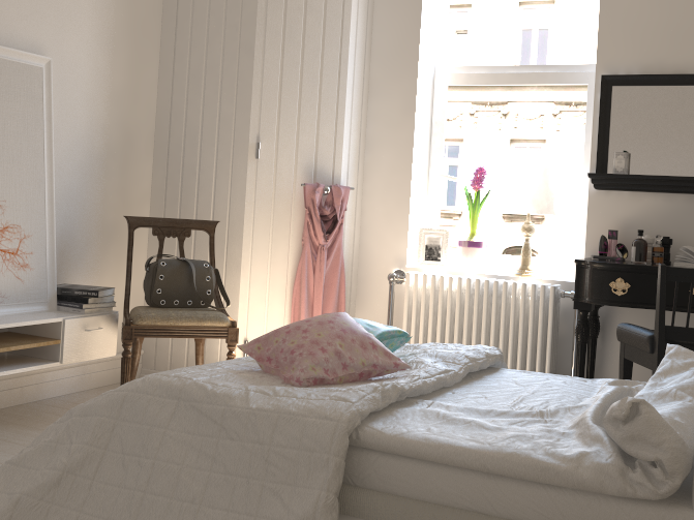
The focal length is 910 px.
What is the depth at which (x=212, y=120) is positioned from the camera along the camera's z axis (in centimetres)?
477

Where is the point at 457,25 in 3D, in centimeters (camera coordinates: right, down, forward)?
(63, -134, 515)

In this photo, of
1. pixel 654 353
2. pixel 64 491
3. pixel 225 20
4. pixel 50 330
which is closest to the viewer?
pixel 64 491

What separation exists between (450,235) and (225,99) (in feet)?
4.83

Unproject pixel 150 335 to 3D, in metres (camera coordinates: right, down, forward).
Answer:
(-0.87, 0.33, 4.05)

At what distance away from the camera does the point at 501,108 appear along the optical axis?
5023 mm

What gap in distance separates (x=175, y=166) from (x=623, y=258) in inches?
92.2

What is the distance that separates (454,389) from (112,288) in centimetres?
213

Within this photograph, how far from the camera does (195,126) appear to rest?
15.8ft

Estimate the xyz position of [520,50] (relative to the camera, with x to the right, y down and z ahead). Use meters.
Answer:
(0.96, -1.16, 5.00)

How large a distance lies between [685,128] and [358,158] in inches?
66.7

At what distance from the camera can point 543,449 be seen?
206 cm

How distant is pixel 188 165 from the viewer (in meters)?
4.84

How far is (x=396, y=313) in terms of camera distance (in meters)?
5.05

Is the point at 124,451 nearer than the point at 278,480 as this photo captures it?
No

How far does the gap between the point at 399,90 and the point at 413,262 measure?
0.96 metres

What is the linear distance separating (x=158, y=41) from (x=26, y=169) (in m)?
1.25

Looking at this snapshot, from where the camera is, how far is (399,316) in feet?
16.5

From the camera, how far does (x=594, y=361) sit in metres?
4.54

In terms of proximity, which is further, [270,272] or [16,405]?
[270,272]

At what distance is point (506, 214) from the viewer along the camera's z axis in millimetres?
5032

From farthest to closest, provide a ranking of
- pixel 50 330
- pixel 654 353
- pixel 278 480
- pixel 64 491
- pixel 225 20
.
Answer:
pixel 225 20 → pixel 50 330 → pixel 654 353 → pixel 64 491 → pixel 278 480
